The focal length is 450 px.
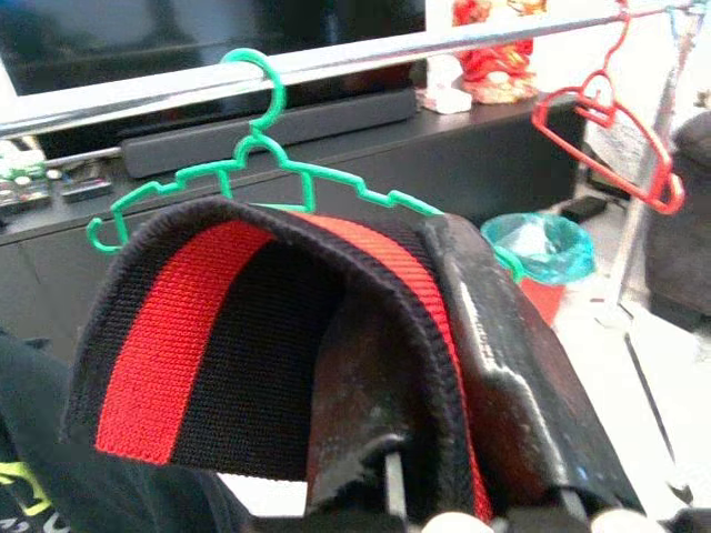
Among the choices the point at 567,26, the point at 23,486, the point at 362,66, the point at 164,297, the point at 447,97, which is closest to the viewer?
the point at 164,297

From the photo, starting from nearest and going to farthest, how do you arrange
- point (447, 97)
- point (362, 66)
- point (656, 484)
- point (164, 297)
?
point (164, 297), point (362, 66), point (656, 484), point (447, 97)

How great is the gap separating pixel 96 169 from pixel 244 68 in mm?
849

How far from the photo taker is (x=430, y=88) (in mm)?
1324

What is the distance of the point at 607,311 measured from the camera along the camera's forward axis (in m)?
0.814

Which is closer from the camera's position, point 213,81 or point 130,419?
point 130,419

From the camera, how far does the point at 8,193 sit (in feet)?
3.075

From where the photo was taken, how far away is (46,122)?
289 millimetres

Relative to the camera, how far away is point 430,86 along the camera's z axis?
132.9 centimetres

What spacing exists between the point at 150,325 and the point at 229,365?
0.016m

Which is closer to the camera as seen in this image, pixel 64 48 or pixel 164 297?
pixel 164 297

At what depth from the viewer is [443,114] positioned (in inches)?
49.79

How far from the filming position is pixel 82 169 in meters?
1.019

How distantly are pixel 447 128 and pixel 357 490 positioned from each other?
1151 millimetres

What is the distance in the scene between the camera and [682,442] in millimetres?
916

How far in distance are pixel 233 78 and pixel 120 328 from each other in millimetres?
304

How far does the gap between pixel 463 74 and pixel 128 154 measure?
96.2 centimetres

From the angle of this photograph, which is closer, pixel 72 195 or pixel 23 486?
pixel 23 486

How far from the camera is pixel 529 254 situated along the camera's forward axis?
118.9 cm

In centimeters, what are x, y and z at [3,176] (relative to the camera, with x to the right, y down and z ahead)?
(-79.9, -18.7, 101.6)

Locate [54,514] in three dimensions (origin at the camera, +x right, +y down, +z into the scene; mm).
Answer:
(-180, 153, 268)

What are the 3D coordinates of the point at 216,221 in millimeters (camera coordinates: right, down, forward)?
(-21, -6, 66)

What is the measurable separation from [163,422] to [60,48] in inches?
42.92
